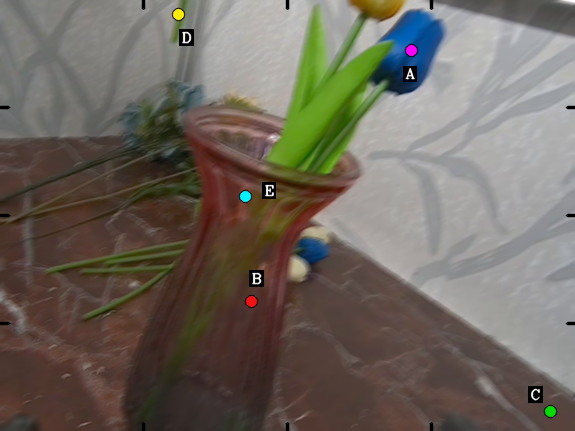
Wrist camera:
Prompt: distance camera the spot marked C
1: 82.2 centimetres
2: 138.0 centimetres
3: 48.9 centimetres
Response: 3

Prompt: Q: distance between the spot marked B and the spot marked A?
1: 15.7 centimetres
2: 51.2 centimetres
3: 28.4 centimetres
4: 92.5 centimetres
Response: 1

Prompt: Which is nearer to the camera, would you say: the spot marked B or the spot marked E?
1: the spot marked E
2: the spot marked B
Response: 1

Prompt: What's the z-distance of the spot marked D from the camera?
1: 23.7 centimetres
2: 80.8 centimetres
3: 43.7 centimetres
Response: 2

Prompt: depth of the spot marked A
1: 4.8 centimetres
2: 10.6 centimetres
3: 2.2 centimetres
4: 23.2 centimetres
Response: 4

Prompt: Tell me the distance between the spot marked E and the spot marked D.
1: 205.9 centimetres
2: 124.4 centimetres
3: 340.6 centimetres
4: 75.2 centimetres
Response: 4

